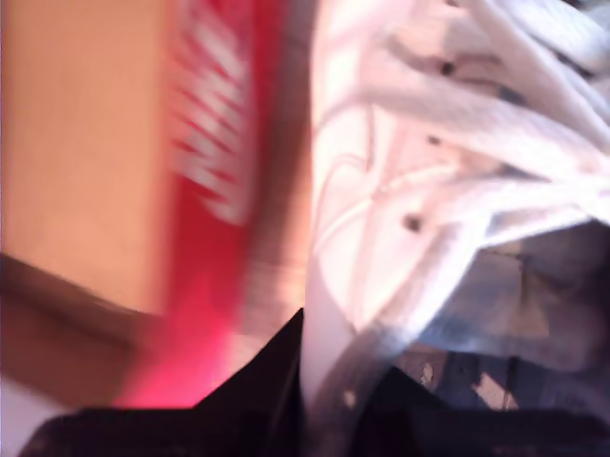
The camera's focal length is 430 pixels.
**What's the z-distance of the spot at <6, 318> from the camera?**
11.9 inches.

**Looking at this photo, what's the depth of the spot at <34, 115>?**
10.9 inches.

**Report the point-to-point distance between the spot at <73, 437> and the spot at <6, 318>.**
12.2 inches.

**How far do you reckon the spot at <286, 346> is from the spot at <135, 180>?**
7.6 inches.

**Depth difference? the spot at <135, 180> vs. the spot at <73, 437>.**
8.2 inches.

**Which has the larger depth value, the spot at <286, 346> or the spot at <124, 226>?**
The spot at <124, 226>.

